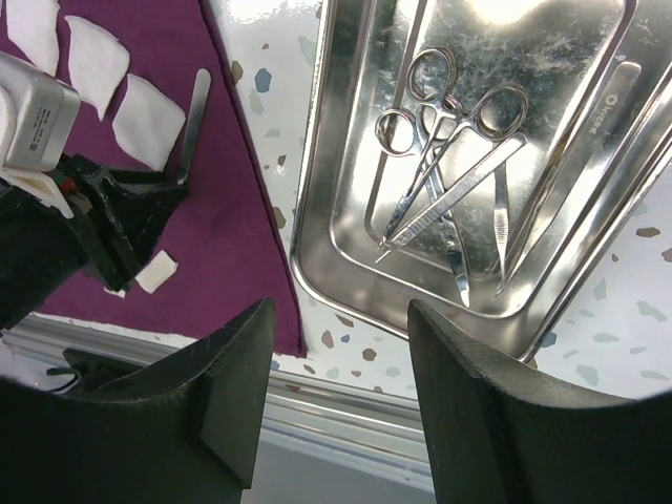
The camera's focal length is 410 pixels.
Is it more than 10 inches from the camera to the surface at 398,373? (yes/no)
yes
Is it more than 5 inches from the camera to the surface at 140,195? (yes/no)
yes
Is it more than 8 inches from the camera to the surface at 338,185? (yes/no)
yes
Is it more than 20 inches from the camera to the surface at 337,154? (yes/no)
no
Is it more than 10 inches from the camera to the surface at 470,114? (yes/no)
no
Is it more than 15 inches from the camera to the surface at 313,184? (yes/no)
no
